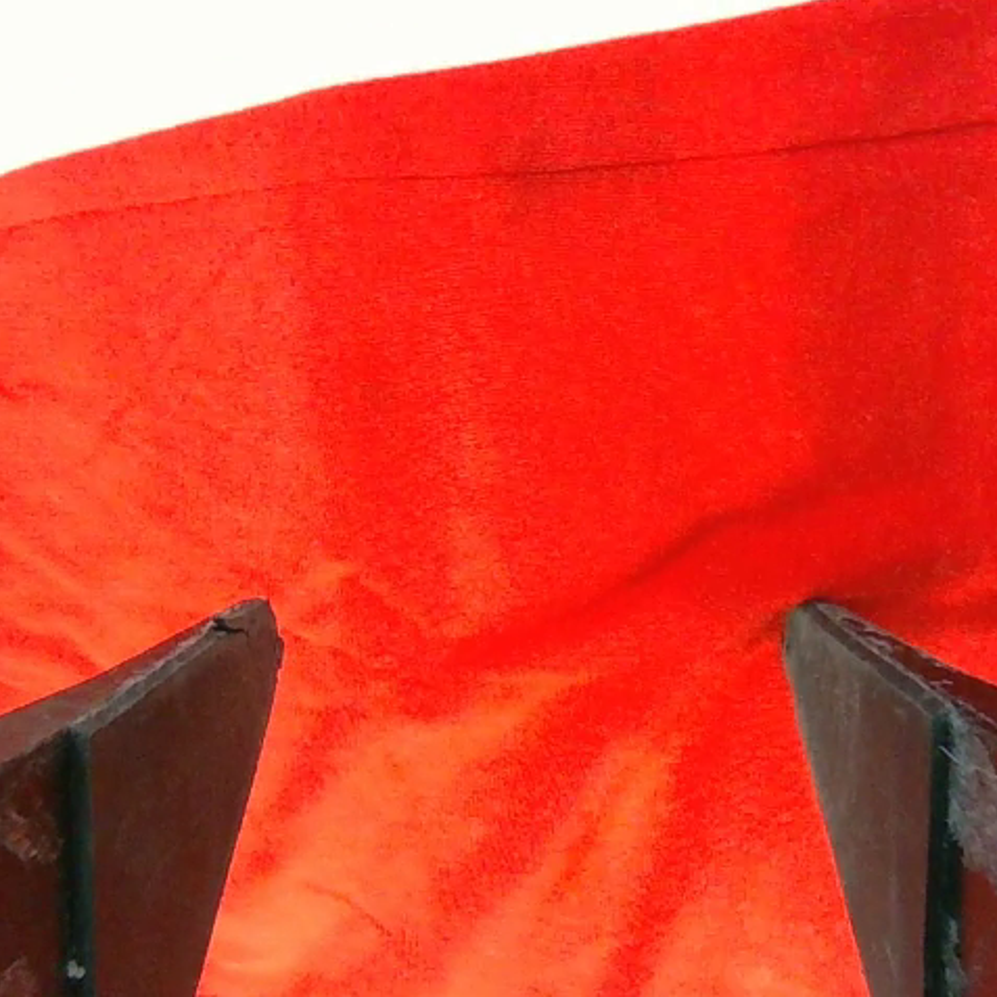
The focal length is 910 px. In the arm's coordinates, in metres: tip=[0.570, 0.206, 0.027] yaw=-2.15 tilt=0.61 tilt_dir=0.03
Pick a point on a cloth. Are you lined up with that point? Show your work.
Cloth: at (582, 410)
Spot straight below the gripper: (594, 539)
Gap right in the picture ≈ -0.003 m
Gap up in the picture ≈ 0.025 m
Picture right, in the arm's axes = (cos(yaw), sin(yaw)) = (cos(-2.15), sin(-2.15)) = (-0.547, -0.837)
Picture up, in the arm's axes = (-sin(yaw), cos(yaw)) = (0.837, -0.547)
Move = gap right × picture right + gap up × picture up = -0.003 × (-0.547, -0.837) + 0.025 × (0.837, -0.547) = (0.023, -0.011) m
Goal = tip + move = (0.570, 0.206) + (0.023, -0.011) = (0.593, 0.195) m
Distance to move = √(0.023² + (-0.011)²) = 0.025 m
Lined up (within 0.02 m)? 0.025 ≥ 0.02, so no
